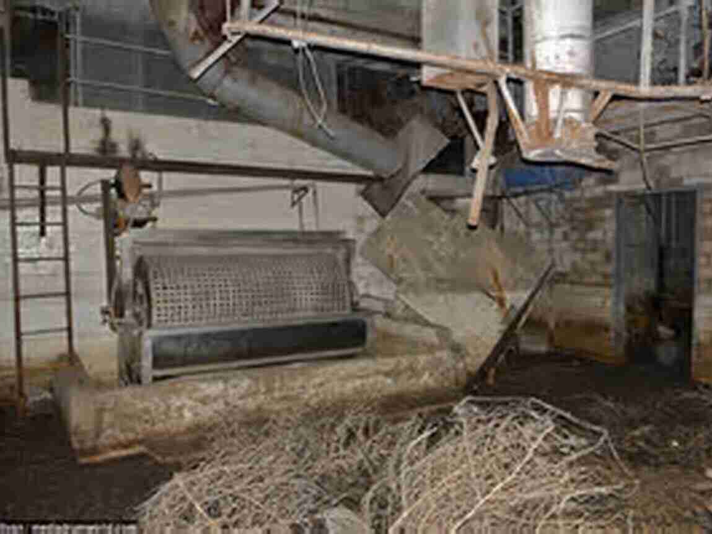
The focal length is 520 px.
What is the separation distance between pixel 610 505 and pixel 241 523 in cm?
167

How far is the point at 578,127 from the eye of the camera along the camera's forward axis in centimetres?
328

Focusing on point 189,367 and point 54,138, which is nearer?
point 189,367

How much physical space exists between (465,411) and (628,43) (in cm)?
552

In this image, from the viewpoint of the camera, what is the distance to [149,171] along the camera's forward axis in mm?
5952

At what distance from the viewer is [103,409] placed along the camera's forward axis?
12.8ft

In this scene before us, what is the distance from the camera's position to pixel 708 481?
11.5ft

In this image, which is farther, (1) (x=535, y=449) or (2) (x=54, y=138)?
(2) (x=54, y=138)

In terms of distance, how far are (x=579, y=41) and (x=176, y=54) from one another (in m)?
3.76

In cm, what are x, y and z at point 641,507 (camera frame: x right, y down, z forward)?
(156, 131, 286)

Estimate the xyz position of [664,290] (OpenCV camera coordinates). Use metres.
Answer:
(4.46, 0.35, 7.55)

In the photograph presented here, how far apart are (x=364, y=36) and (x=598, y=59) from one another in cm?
297

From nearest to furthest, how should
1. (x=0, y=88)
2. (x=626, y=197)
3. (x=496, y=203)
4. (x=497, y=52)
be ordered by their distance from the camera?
(x=497, y=52), (x=0, y=88), (x=626, y=197), (x=496, y=203)

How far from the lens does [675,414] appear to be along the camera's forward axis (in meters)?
4.91

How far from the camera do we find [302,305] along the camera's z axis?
16.4 ft

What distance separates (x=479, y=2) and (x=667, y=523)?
3.11 metres

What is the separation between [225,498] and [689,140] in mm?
5488

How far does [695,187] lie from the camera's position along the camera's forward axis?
606cm

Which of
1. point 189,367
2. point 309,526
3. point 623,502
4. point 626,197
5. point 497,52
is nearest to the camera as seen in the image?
point 309,526

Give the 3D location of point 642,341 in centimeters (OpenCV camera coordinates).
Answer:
(397, 103, 725)

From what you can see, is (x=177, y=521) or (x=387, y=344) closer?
(x=177, y=521)

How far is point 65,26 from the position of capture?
5542 millimetres

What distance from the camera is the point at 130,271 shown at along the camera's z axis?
4.64 meters
